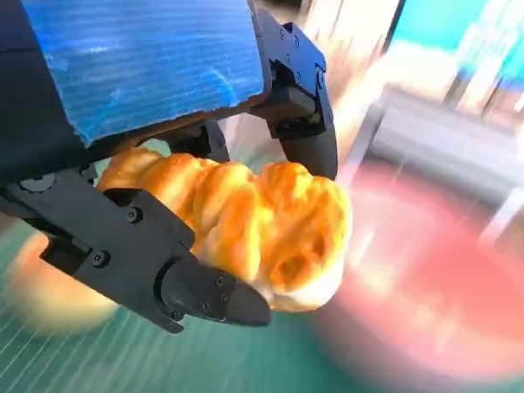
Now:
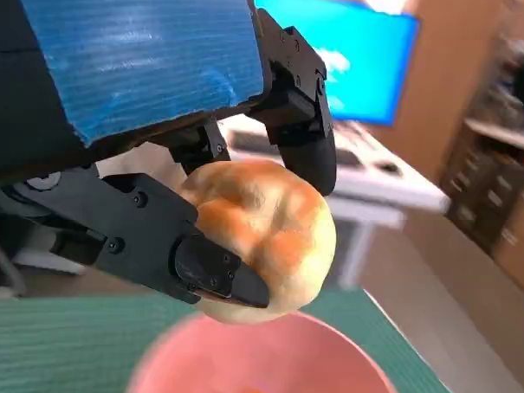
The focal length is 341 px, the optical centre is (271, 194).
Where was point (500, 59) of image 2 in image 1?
out of view
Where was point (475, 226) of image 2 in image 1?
out of view
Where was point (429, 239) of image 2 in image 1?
out of view
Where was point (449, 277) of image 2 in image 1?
out of view
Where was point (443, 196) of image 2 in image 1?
out of view
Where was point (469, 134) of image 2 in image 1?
out of view
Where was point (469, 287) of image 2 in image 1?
out of view
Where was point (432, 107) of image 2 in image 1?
out of view
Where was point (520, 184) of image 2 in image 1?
out of view
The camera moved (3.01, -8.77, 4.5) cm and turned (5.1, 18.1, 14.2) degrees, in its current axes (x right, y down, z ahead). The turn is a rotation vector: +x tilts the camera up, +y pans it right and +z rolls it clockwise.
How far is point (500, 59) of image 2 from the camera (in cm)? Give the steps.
Match in image 1: out of view, so can't triangulate
Depth by eye ≈ 282.7 cm
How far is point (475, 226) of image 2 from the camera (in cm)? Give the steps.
Match in image 1: out of view, so can't triangulate
Depth by eye ≈ 253.3 cm
